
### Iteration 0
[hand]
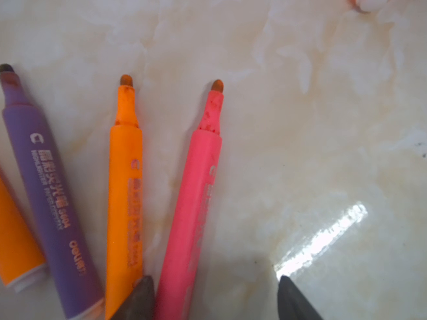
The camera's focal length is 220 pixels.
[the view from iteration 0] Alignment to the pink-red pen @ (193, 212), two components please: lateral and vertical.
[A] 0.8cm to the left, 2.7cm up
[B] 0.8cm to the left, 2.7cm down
[A]
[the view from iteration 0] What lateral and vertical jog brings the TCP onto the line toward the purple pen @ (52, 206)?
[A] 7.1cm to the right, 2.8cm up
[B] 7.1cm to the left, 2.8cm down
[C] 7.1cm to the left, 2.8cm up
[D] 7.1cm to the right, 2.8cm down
[C]

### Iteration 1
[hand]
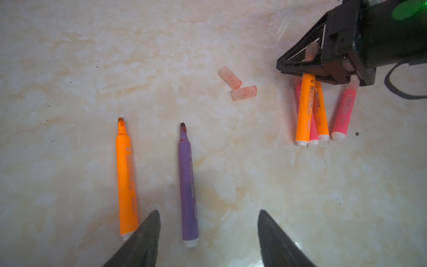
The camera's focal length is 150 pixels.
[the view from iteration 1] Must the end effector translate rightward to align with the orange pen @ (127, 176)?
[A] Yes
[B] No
[B]
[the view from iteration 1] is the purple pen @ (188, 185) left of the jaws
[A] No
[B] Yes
[B]
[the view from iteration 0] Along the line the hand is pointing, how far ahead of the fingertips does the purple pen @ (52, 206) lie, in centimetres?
1.9cm
